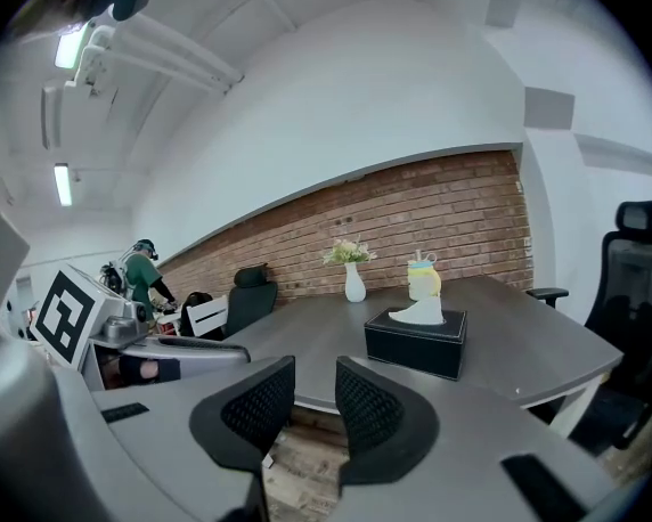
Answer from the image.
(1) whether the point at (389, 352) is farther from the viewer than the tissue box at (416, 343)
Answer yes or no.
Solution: Yes.
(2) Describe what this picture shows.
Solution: A wide-angle view of an office with grey desks, a vase of flowers and a dark box on the desk, black chairs, a brick wall section, and a person in a green top in the background.
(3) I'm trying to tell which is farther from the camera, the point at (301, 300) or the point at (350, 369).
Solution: The point at (301, 300).
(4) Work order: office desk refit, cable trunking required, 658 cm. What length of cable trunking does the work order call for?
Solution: 658 cm
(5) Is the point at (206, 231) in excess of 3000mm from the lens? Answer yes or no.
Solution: No.
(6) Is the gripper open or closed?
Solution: Open
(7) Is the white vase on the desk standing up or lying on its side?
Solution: The white vase is standing upright.
